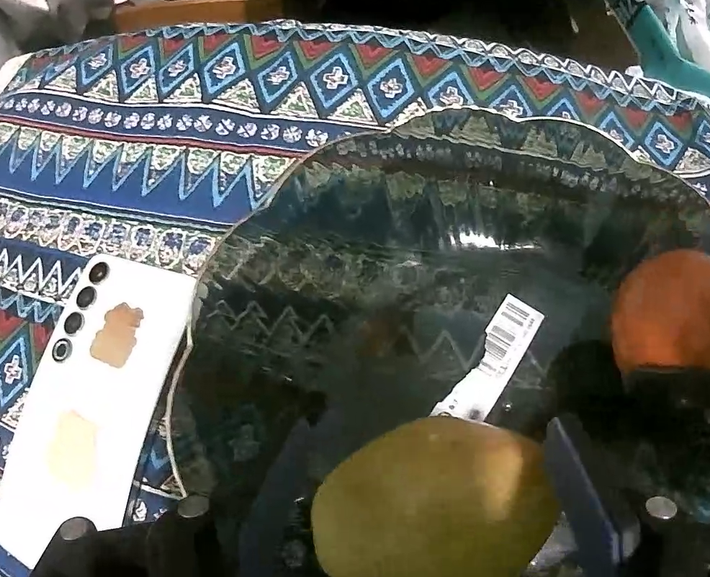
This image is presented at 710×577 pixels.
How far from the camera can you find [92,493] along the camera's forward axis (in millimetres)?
152

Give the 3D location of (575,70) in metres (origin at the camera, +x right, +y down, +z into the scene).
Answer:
(0.143, -0.151, 0.246)

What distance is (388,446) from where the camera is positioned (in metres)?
0.127

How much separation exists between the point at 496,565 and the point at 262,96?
0.261 metres

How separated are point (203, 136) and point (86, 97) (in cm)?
10.6

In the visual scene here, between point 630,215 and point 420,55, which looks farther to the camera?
point 420,55

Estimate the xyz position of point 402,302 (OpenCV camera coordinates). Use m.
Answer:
(0.022, 0.006, 0.199)

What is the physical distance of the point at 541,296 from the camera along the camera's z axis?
19.6 centimetres

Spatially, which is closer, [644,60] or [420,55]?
[420,55]

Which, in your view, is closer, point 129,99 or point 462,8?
point 129,99

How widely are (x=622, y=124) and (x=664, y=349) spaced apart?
19.2 centimetres

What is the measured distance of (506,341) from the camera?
0.616 feet

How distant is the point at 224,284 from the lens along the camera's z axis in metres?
0.197

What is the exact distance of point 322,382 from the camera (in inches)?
7.32

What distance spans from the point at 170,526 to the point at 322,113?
226mm

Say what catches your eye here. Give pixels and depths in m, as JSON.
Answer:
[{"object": "green mango", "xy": [435, 513], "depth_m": 0.106}]

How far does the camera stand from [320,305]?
0.202 meters

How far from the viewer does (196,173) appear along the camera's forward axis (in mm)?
234
